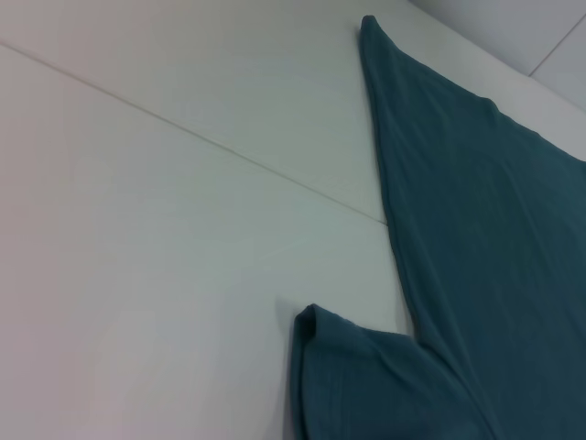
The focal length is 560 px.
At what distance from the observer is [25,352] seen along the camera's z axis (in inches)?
6.97

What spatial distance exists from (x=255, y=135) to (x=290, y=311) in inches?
5.19

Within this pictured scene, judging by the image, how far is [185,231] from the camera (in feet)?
0.829

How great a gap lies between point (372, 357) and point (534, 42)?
0.766m

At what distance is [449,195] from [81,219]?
28.9cm

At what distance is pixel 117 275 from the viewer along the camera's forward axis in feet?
0.709

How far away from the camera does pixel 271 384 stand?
22.0 centimetres

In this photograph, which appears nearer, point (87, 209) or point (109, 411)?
point (109, 411)

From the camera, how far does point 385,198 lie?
37.7 centimetres

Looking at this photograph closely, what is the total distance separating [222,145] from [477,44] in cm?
67.6

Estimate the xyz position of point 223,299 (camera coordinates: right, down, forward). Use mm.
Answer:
(-27, 32, 237)

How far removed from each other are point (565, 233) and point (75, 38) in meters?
0.422

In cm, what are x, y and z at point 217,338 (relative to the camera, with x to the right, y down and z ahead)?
(-2.7, 4.5, 22.1)

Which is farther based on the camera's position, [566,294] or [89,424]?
[566,294]

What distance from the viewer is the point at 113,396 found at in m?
0.183

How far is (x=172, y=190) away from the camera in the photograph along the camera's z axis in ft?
0.878

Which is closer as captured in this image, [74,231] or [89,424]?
[89,424]

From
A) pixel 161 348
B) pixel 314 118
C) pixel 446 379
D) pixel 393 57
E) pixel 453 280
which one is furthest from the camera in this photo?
pixel 393 57

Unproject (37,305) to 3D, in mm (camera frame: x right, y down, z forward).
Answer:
(-84, 28, 190)

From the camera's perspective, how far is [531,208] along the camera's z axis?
0.494 meters

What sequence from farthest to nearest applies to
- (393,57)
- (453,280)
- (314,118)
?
(393,57) → (314,118) → (453,280)

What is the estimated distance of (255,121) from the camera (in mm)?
355

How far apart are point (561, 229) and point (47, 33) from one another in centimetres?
43.2
